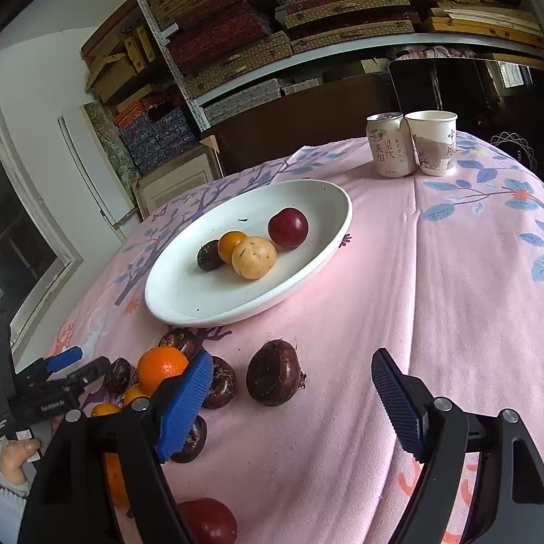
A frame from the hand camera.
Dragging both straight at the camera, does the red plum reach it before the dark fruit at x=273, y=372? no
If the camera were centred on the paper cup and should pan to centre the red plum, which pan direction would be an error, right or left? right
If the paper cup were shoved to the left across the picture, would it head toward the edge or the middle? the middle
